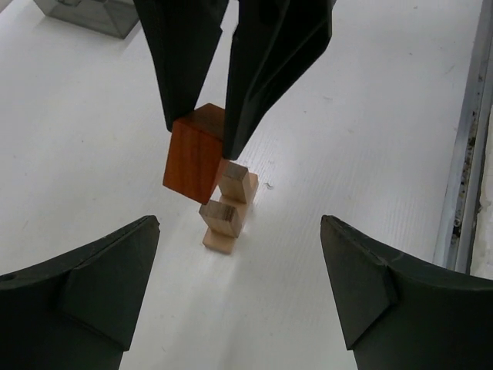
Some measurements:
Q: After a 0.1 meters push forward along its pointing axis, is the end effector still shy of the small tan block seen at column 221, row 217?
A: no
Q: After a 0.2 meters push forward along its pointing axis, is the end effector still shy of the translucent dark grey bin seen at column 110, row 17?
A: yes
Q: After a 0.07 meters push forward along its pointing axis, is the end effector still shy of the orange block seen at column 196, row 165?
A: no
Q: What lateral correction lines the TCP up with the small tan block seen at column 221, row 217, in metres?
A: 0.017 meters to the left
